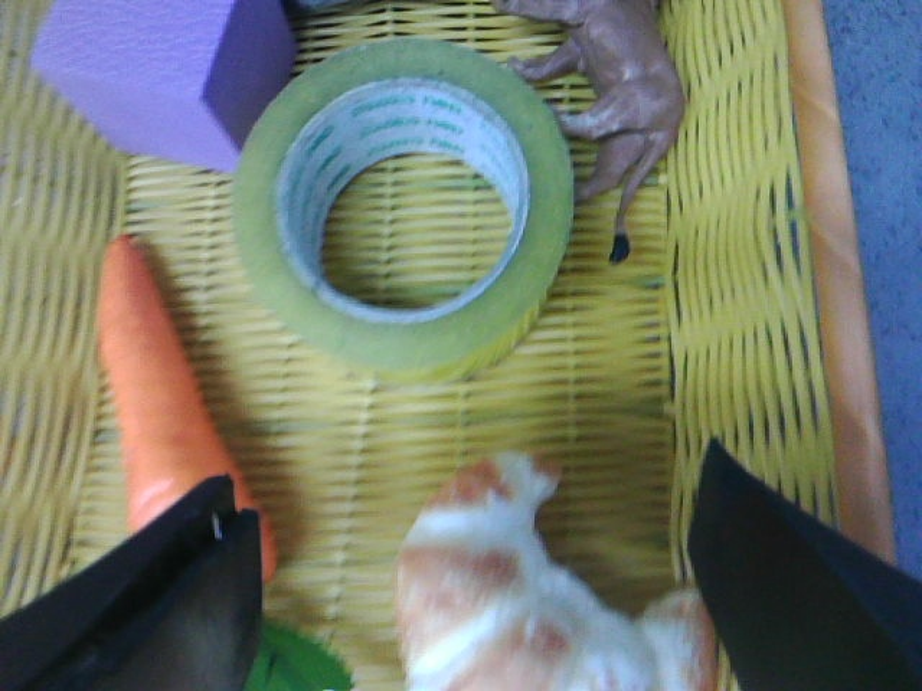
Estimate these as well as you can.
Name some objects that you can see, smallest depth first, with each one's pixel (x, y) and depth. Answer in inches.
orange and white toy: [483, 605]; 7.8 in
orange toy carrot: [170, 442]; 9.0 in
purple block: [185, 81]; 9.1 in
yellow woven basket: [712, 326]; 9.6 in
green tape roll: [359, 107]; 9.6 in
brown toy animal: [637, 114]; 10.3 in

